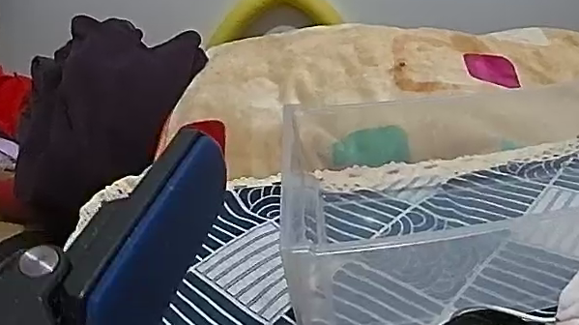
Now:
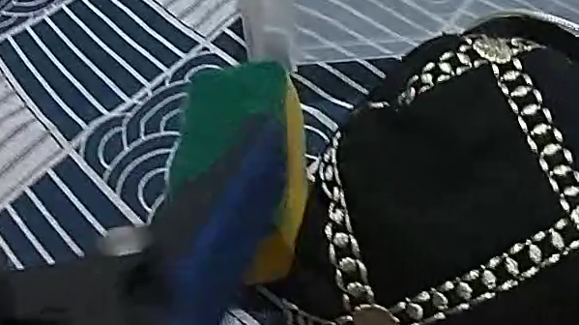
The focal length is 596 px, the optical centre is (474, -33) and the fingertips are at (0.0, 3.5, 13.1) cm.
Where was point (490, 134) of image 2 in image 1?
out of view
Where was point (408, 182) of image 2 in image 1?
out of view
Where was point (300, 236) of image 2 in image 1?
out of view
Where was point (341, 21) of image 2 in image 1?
[369, 309]
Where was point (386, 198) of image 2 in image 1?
out of view
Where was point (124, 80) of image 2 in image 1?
out of view
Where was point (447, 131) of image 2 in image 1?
out of view
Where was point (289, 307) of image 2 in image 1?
out of view
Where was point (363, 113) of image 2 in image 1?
out of view
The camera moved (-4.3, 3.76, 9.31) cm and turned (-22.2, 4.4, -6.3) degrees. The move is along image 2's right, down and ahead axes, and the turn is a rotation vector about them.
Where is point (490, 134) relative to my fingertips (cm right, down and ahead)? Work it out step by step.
Same point in image 1: out of view, so can't triangulate
Depth by eye ≈ 12.4 cm
Right of the camera = (x − centre x) × depth / focal length = (490 − 474) × 12.4 / 596 = 0.3 cm
Down from the camera = (y − centre y) × depth / focal length = (134 − (-33)) × 12.4 / 596 = 3.5 cm
Offset = (right, down, depth) − fingertips = (0.3, 3.5, 12.4) − (0.0, 3.5, 13.1) = (0.3, 0.0, -0.7) cm
Between the fingers? yes
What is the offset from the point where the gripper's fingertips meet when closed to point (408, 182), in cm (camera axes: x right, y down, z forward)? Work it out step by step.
Same point in image 1: out of view, so can't triangulate
Depth by eye ≈ 11.7 cm
Right of the camera ≈ -1.4 cm
Down from the camera ≈ 4.4 cm
Offset = (right, down, depth) − fingertips = (-1.4, 4.4, 11.7) − (0.0, 3.5, 13.1) = (-1.4, 0.9, -1.4) cm
Between the fingers? yes
